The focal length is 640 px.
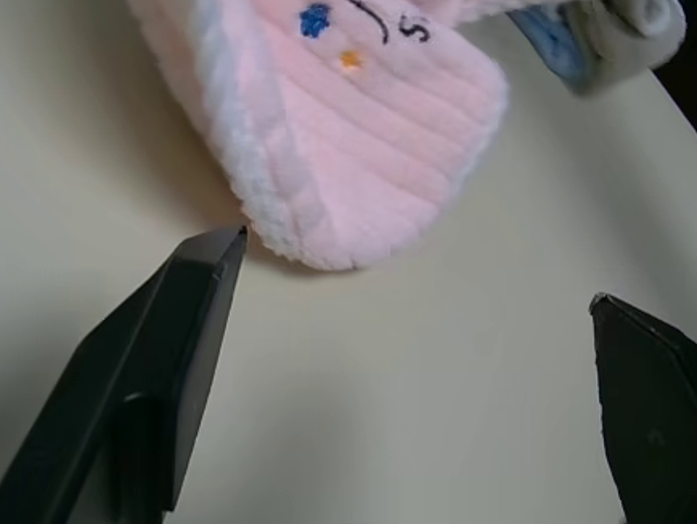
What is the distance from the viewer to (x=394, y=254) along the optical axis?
0.257 metres

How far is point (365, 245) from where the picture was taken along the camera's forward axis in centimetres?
22.4

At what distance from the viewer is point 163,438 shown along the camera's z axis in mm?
80

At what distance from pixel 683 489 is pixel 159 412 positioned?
0.073m

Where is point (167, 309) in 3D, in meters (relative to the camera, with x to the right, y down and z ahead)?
(-0.025, 0.007, 0.091)

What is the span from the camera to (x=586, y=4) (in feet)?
1.300

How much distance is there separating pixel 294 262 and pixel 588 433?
5.85 inches

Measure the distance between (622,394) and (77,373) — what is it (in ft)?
0.284

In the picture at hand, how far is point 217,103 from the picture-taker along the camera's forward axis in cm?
17.4

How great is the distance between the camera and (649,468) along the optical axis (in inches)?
3.83

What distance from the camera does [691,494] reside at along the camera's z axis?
0.086 metres

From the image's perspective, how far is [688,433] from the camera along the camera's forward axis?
0.290ft

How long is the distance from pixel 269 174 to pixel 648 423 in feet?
0.412

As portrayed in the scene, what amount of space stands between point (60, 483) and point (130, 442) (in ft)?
0.046

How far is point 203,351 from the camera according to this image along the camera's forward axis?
92 mm

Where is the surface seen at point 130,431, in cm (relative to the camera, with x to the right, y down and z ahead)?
(-2.6, 2.0, 7.8)

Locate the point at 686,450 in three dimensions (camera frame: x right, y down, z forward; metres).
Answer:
(0.048, 0.027, 0.088)
